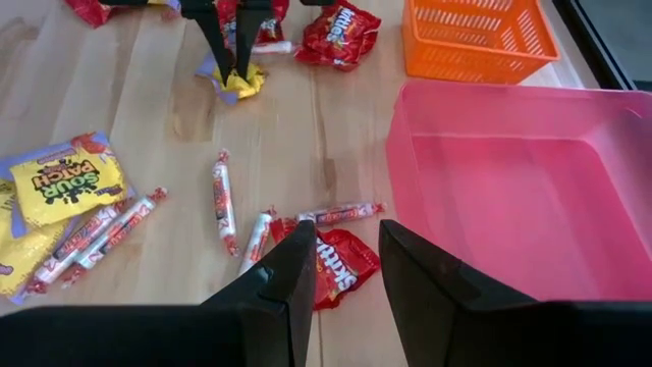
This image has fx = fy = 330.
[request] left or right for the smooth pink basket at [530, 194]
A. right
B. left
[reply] A
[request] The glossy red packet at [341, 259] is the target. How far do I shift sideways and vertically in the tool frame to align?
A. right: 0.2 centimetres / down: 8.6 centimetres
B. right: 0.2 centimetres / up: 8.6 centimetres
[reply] A
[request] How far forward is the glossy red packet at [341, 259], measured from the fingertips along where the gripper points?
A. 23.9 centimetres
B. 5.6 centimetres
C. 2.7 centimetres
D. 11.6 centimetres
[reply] D
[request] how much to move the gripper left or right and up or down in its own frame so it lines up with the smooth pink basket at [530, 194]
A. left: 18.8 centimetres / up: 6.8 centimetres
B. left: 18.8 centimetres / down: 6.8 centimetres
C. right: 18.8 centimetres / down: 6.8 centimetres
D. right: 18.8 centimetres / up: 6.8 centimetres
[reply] C
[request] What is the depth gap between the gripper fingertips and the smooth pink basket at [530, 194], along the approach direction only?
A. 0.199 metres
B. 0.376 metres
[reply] A
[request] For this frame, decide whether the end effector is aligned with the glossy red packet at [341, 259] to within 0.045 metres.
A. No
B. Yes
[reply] A
